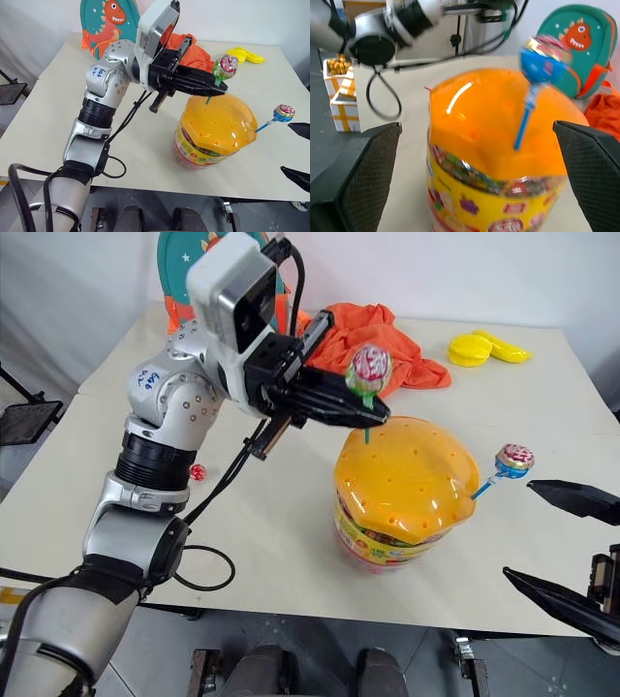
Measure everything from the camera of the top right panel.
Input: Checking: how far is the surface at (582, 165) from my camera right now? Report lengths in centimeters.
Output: 8.0 cm
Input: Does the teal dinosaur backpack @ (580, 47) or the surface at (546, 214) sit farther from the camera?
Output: the teal dinosaur backpack @ (580, 47)
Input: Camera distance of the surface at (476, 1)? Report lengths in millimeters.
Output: 268 mm
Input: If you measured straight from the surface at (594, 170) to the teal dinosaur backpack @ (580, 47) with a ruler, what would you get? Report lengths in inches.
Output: 27.6 in
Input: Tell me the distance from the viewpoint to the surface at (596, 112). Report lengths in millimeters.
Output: 556 mm
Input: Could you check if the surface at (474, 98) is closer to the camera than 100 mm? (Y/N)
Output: N
